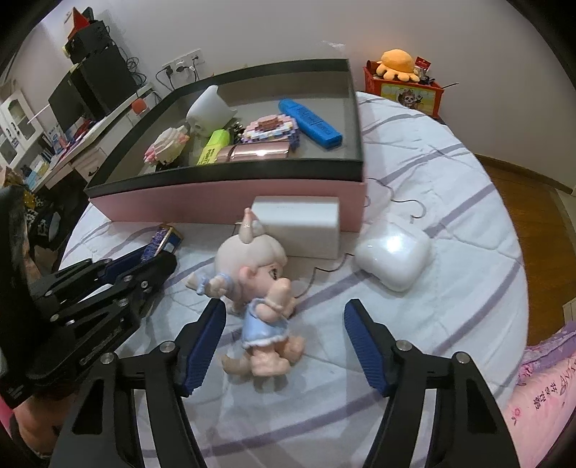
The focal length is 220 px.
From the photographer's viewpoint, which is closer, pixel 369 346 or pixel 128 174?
pixel 369 346

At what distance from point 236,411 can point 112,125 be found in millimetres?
1180

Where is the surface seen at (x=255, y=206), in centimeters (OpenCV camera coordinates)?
(-1.6, -2.3, 12.5)

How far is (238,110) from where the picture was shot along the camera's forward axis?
269 millimetres

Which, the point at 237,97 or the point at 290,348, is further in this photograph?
the point at 237,97

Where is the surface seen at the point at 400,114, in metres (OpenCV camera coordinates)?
(0.141, -0.160, 0.205)

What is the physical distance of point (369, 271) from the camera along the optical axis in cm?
12.4

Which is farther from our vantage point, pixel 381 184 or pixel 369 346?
pixel 381 184

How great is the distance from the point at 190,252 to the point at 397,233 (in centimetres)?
14.9

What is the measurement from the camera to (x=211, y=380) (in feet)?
0.37

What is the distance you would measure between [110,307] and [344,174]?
14.9 cm

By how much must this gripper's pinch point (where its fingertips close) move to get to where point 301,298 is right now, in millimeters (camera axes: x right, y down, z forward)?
(10, -6, 1)

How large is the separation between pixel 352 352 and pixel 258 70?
34.2cm

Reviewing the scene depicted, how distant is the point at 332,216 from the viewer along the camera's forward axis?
112 mm

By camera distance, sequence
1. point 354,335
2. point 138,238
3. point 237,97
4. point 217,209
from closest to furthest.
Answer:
1. point 354,335
2. point 217,209
3. point 138,238
4. point 237,97

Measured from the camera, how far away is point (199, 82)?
0.853ft

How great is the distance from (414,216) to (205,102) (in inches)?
9.68

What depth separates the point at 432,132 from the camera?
183 mm

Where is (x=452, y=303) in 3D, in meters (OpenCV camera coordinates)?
(0.105, 0.035, 0.105)

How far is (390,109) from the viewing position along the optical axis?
214mm

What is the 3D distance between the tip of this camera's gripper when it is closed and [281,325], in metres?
0.03

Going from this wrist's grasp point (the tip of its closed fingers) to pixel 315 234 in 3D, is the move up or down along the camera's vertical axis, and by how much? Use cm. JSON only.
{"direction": "up", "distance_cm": 4.3}

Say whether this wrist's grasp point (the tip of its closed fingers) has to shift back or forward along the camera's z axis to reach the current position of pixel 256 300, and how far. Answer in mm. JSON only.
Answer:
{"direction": "back", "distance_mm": 29}

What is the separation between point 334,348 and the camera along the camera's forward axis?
0.11 meters

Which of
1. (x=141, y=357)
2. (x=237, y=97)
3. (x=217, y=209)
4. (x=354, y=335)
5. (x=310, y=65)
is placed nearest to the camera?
(x=141, y=357)

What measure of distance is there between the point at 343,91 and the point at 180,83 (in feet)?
3.67

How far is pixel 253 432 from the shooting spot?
0.302 ft
